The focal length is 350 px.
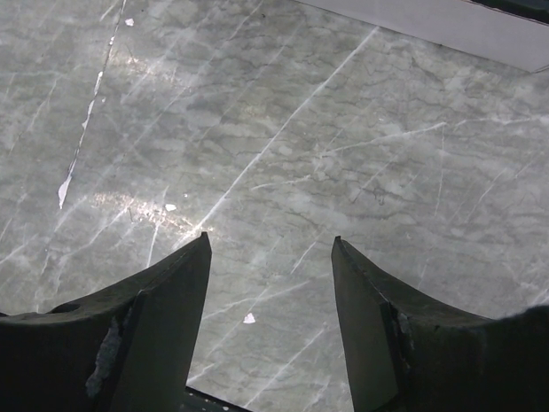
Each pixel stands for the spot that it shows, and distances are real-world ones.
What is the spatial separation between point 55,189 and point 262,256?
172 mm

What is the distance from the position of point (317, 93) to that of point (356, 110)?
1.23 inches

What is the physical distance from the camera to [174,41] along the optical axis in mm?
260

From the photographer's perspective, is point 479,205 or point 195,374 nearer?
point 479,205

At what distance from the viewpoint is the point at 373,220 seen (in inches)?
10.25

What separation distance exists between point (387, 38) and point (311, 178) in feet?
0.377

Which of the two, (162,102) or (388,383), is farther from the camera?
(162,102)

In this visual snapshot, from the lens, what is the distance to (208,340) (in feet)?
0.915

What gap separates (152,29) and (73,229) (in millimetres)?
167

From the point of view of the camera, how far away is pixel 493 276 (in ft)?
0.844

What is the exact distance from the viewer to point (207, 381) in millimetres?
282

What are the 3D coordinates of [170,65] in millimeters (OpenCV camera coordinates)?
(-78, -106, 262)

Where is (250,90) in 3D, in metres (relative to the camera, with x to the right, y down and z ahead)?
(-0.018, -0.086, 0.259)

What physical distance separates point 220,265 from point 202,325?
51mm

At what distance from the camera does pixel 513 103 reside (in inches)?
9.66

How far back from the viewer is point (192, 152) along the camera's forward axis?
267 mm

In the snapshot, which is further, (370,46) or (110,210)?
(110,210)

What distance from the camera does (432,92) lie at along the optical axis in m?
0.249

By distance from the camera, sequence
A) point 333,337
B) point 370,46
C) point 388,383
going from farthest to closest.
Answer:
point 333,337, point 370,46, point 388,383

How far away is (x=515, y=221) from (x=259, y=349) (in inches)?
8.58

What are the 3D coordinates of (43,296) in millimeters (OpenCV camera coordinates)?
(-189, 74, 287)

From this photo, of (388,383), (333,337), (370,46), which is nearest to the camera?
(388,383)

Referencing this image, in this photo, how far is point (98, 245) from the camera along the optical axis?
27.9 cm
